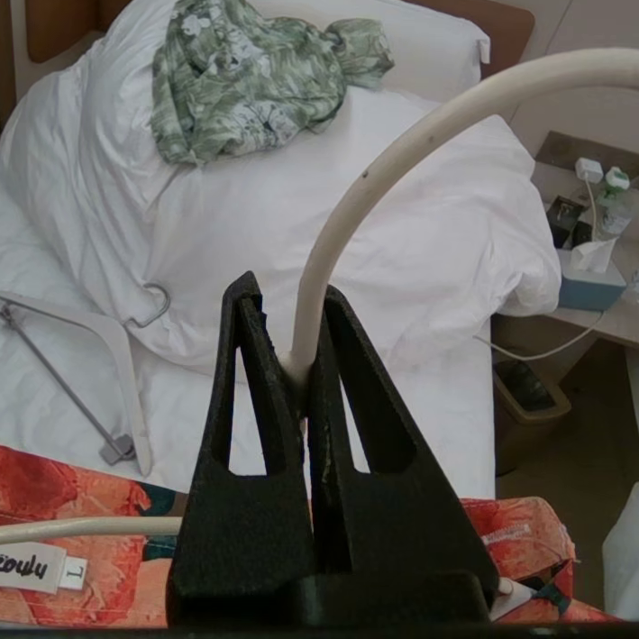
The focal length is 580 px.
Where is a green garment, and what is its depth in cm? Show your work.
Position in the image: (254, 74)
Edges: (155, 75), (380, 82)
Size in the image = sqrt((380 - 155)^2 + (82 - 75)^2) = 225 px
Real size ≈ 38.8 cm
Depth = focal length * real size / size in the image = 580 * 38.8 / 225 = 100.0 cm
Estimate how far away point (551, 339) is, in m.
1.429
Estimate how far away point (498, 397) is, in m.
1.496
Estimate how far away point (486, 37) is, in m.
1.264
